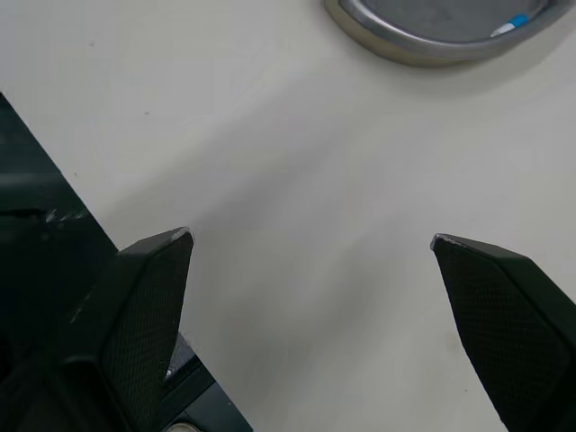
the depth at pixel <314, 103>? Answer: About 15.4 centimeters
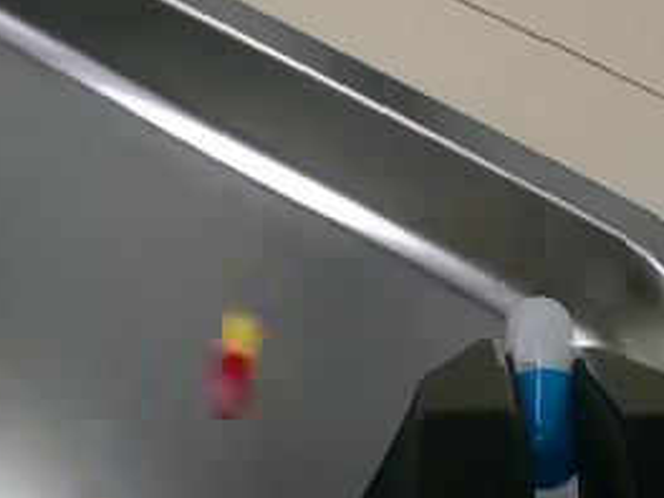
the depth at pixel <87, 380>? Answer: About 20.9 centimeters
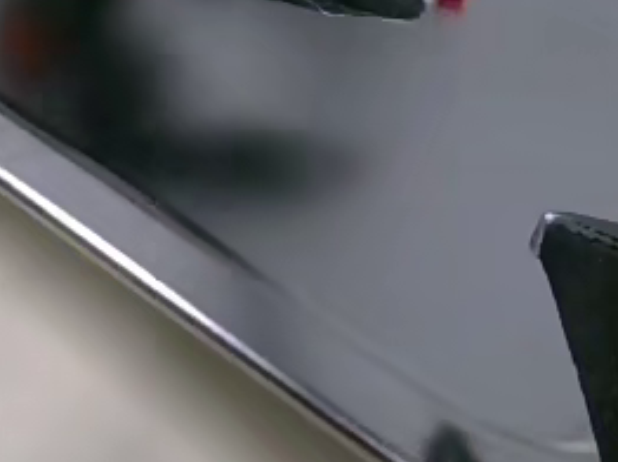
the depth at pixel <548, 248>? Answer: About 10.6 centimeters
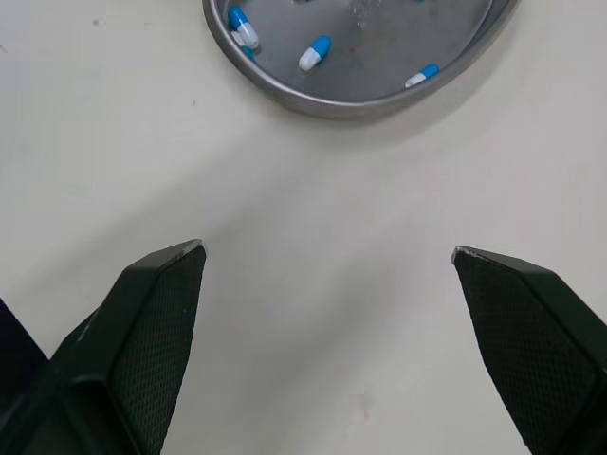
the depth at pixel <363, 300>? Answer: About 15.9 centimeters
